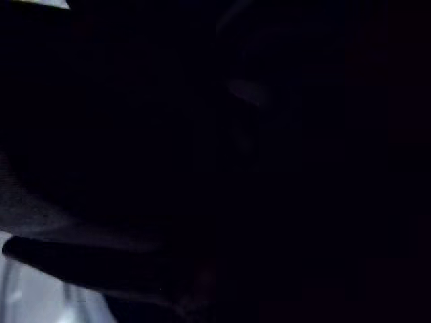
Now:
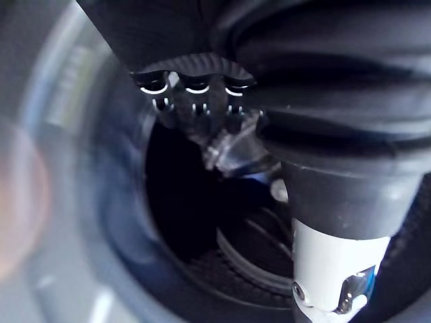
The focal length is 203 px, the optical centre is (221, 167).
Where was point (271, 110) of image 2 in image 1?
on the gripper
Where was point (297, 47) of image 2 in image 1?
moved
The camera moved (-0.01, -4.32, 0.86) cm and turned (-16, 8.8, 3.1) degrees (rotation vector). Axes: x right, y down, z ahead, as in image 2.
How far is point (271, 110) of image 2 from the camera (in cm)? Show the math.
Same point in image 1: it moves with the camera, so can't triangulate
Depth ~ 5.7 cm
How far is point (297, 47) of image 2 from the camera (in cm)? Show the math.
Same point in image 1: it moved, so can't triangulate
Depth ~ 4.5 cm
